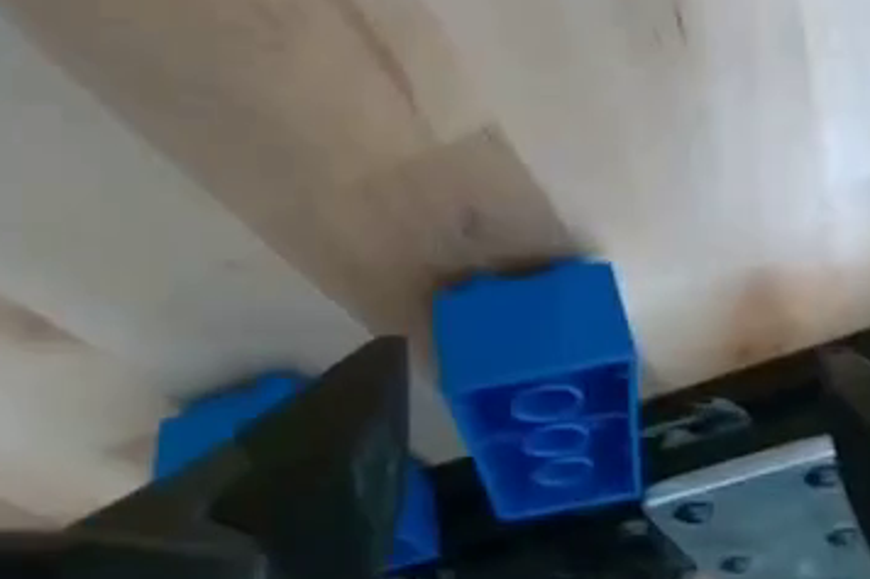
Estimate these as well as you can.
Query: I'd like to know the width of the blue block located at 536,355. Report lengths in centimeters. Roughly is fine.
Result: 3 cm
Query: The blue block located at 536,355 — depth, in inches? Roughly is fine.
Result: 5 in
